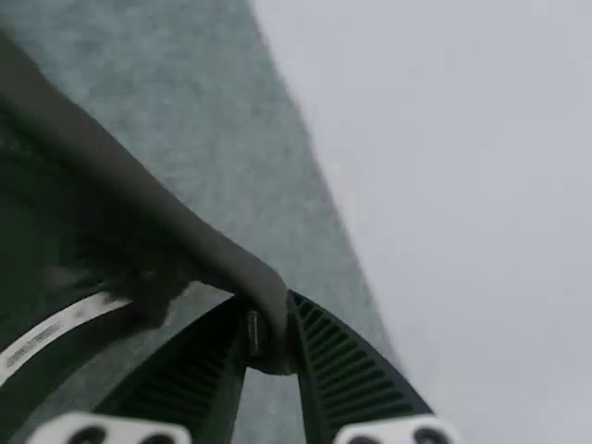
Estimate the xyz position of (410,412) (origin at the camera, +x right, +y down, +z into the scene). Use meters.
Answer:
(0.021, 0.038, 0.083)

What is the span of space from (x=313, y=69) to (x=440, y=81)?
0.10 m

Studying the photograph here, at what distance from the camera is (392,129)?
1.154 ft

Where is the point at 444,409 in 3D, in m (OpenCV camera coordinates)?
(0.171, 0.229, 0.512)

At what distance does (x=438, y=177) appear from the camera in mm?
360

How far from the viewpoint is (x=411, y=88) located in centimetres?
32.5

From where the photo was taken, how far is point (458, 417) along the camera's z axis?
0.51 metres

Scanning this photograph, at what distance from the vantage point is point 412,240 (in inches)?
16.20

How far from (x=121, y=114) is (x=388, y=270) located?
0.31 metres

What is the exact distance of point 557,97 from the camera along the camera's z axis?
0.948 ft

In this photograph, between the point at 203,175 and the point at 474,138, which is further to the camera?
the point at 474,138

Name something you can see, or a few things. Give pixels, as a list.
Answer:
- shirt (55,222)

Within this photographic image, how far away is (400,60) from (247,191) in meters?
0.15

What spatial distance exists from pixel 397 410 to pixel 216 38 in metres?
0.27

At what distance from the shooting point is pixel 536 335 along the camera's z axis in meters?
0.41

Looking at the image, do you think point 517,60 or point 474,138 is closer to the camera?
point 517,60

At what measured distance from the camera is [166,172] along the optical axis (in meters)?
0.24

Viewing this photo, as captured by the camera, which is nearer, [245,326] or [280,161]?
[245,326]
